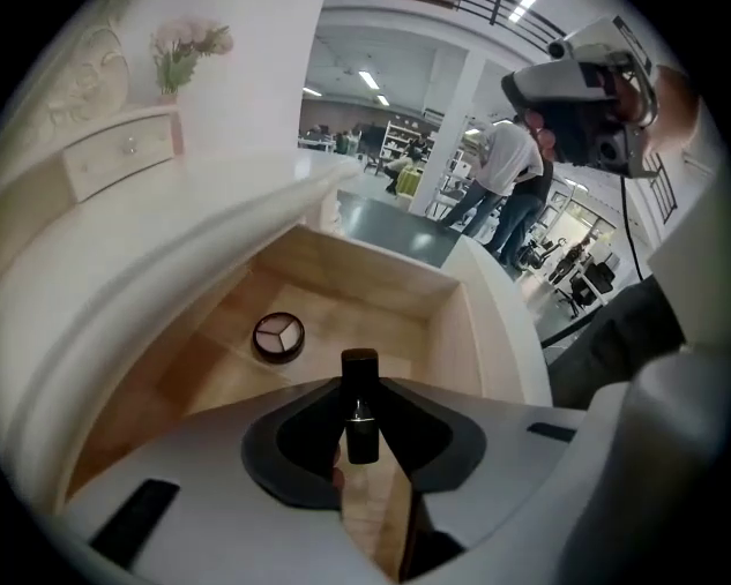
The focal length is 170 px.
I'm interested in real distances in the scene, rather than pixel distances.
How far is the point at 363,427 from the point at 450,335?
11.8 centimetres

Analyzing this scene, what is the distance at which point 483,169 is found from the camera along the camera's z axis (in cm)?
131.2

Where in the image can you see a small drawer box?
[121, 152]

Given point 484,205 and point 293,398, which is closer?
point 293,398

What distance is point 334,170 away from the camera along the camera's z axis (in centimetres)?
16.7

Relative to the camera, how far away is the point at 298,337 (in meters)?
0.17

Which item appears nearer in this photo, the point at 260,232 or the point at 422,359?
the point at 260,232

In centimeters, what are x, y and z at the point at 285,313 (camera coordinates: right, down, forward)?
(-8.8, 2.3, 18.1)

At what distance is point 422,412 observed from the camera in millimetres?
63

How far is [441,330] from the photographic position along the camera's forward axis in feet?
0.59

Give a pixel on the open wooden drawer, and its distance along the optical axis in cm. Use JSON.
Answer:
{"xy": [341, 260], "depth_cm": 18.7}

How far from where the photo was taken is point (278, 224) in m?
0.10

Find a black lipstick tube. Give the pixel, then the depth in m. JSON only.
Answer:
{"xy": [360, 372], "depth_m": 0.099}

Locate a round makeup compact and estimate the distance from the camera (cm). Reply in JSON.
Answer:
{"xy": [278, 336], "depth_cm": 16.6}

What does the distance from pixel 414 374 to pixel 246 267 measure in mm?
247

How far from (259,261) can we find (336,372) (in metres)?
0.18

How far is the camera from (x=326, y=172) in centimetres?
14.7

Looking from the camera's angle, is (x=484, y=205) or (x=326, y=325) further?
(x=484, y=205)

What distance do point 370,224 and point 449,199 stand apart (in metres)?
1.30

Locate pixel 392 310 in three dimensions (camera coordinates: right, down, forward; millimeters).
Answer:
(33, 23, 217)

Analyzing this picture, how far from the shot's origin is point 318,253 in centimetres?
18.7
